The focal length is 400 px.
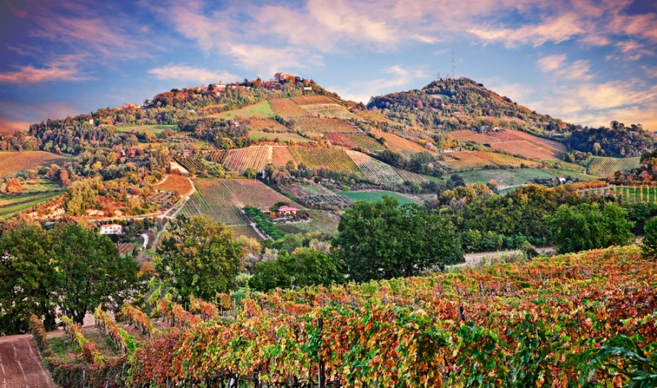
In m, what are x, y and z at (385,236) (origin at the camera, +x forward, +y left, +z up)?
(33.22, -4.78, -3.53)

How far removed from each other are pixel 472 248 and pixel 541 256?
78.7 ft

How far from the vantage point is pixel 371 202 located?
1451 inches

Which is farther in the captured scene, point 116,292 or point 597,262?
point 116,292

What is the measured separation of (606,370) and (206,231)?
99.0 feet

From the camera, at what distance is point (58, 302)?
92.6ft

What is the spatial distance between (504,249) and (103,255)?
138ft

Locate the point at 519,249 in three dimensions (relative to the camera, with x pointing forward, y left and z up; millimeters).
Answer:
(44062, -21196, -6203)

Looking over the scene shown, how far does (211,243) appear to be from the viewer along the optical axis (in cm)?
3061

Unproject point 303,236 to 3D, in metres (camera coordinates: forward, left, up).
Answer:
(66.25, 4.24, -7.03)

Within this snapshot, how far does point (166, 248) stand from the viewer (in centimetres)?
3191

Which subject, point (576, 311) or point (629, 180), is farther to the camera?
point (629, 180)

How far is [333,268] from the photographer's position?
1312 inches

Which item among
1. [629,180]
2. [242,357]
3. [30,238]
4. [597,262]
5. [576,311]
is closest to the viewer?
[576,311]

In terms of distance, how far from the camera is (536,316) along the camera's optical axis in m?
4.56

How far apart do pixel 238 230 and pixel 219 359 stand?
225ft

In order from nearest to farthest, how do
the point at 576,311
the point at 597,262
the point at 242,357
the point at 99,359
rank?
1. the point at 576,311
2. the point at 242,357
3. the point at 99,359
4. the point at 597,262

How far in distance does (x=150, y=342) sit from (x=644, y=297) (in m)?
11.8

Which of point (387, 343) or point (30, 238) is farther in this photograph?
point (30, 238)

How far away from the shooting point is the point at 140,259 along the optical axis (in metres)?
57.0

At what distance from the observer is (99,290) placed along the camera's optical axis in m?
30.0

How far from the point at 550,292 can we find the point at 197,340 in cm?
1101

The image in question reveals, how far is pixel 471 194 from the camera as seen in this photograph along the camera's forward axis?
7062cm
